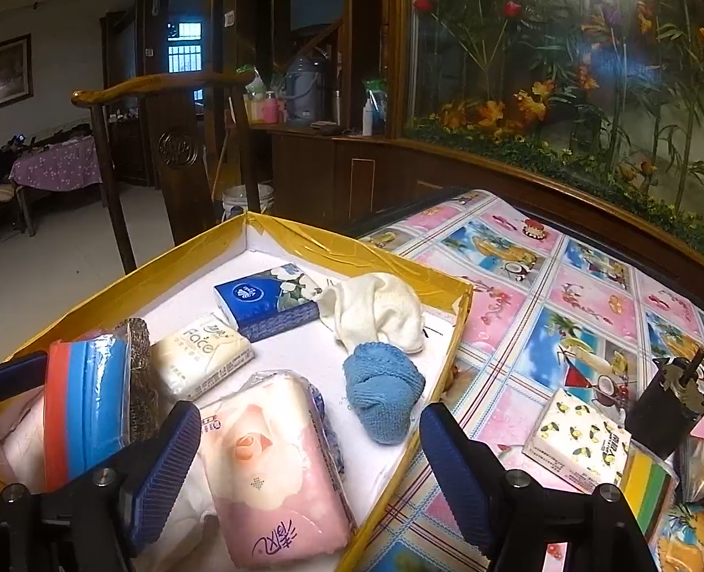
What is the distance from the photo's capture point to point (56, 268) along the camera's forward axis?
178.3cm

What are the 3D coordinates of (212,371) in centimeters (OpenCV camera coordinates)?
(-8.7, 5.3, 20.2)

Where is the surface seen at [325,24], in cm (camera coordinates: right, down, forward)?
(-9.8, -157.2, 165.9)

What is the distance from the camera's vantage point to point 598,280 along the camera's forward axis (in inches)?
16.62

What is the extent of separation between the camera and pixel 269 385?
140 mm

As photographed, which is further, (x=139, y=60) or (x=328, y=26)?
(x=139, y=60)

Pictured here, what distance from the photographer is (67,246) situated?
6.727 feet

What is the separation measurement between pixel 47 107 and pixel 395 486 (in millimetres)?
5114

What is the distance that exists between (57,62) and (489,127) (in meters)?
4.942

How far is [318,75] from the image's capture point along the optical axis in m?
1.481

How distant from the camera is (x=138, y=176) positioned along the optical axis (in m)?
3.210

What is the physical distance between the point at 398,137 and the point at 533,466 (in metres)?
1.478

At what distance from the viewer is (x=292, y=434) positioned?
128 mm

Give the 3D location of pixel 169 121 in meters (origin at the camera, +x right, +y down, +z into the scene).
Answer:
(-0.415, -0.399, 0.677)

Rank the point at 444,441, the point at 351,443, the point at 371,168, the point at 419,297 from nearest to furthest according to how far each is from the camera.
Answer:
the point at 444,441 → the point at 351,443 → the point at 419,297 → the point at 371,168

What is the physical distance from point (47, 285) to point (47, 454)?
234.1 centimetres

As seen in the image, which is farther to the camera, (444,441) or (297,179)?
(297,179)

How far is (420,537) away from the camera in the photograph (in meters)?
0.143

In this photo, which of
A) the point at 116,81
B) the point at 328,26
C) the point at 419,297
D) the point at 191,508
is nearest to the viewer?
the point at 191,508

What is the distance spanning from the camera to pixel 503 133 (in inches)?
46.42

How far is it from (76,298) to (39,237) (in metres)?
1.539

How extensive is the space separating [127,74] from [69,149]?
1.330m

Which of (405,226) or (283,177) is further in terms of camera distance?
(283,177)
